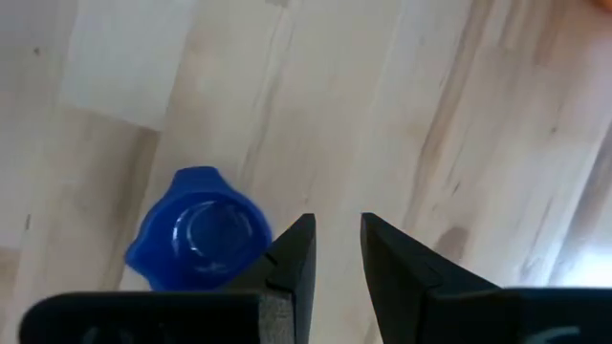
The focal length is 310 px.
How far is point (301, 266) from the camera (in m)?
0.067
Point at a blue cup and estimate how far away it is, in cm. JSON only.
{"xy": [205, 235], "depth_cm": 13.6}
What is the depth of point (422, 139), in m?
0.154
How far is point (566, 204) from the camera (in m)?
0.170
